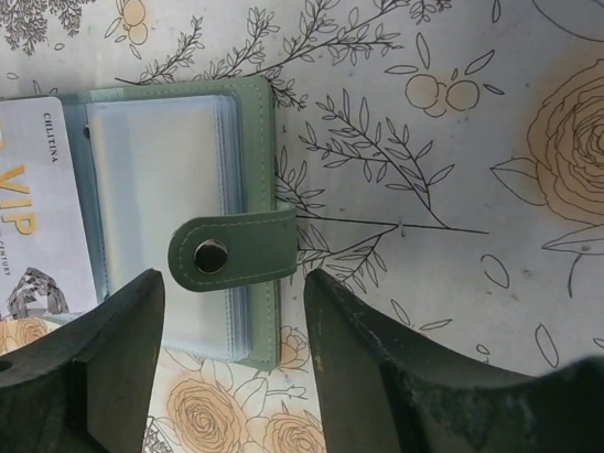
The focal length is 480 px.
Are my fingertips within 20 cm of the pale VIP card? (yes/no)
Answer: Yes.
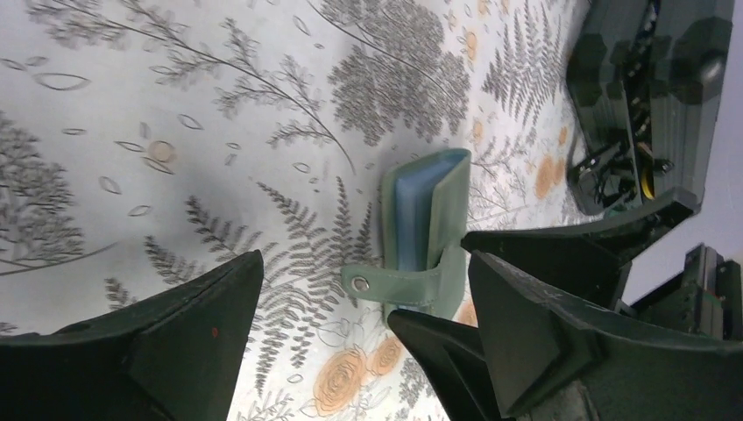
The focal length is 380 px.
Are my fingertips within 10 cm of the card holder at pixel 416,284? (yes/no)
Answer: Yes.
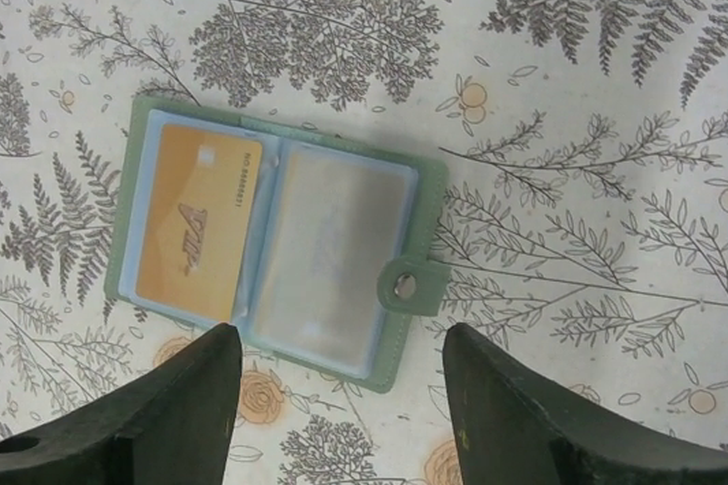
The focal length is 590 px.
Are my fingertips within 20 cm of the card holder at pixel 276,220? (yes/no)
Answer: Yes.
